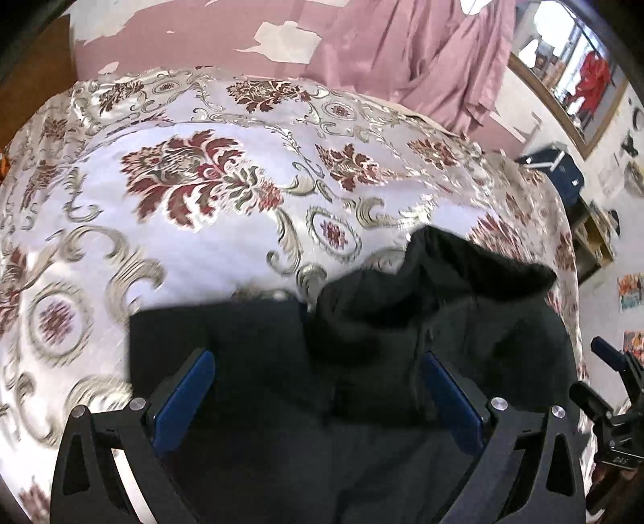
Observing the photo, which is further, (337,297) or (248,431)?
(337,297)

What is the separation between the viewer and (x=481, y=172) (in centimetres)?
57.1

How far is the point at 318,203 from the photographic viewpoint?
28.8cm

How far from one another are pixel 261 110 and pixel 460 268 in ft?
1.508

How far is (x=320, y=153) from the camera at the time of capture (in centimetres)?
38.4

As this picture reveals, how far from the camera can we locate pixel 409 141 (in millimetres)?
534

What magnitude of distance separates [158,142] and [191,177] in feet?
0.299

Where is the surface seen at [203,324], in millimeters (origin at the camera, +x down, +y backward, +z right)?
(26, -137, -68)

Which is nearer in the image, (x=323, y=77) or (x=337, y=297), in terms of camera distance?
(x=337, y=297)

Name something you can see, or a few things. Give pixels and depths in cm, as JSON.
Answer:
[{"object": "bed", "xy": [201, 242], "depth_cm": 19.1}]

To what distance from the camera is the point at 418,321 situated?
16.9 cm

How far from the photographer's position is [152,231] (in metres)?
0.171

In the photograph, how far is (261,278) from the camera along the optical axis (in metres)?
0.211

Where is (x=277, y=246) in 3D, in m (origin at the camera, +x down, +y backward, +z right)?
(-0.033, -0.233, -0.037)

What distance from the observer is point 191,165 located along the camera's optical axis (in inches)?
8.55

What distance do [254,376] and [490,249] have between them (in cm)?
31.7

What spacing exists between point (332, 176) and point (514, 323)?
323mm

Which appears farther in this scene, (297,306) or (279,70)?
(279,70)
